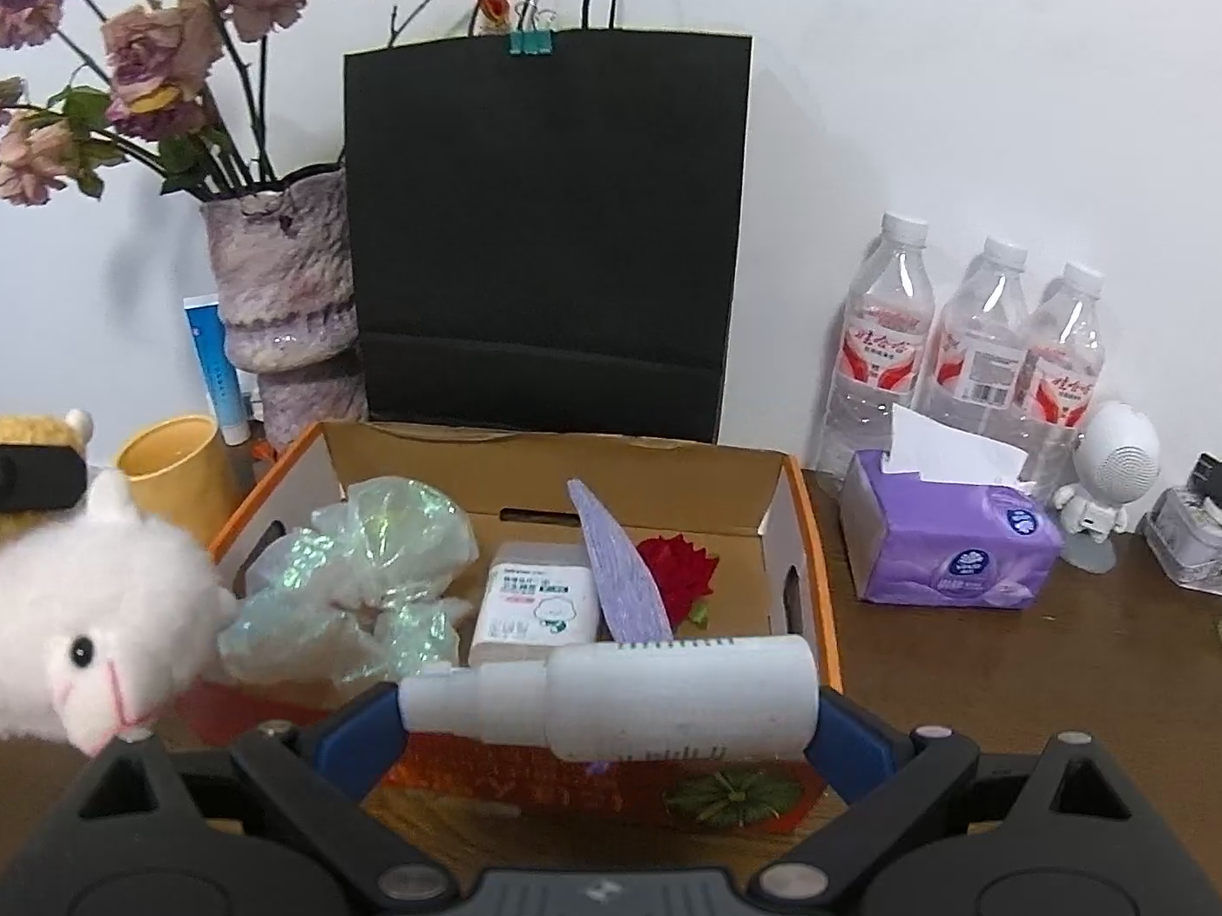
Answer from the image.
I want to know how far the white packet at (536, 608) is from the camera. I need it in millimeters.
The white packet at (536, 608) sits about 331 mm away.
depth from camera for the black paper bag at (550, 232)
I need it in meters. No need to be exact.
That's 0.35 m.
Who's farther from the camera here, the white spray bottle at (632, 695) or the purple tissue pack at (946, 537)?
The purple tissue pack sits farther back.
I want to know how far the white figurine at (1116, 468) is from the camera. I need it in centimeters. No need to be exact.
Around 38 cm.
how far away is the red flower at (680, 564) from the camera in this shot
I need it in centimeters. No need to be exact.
The camera is 37 cm from the red flower at (680, 564).
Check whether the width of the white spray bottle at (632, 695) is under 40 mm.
Yes
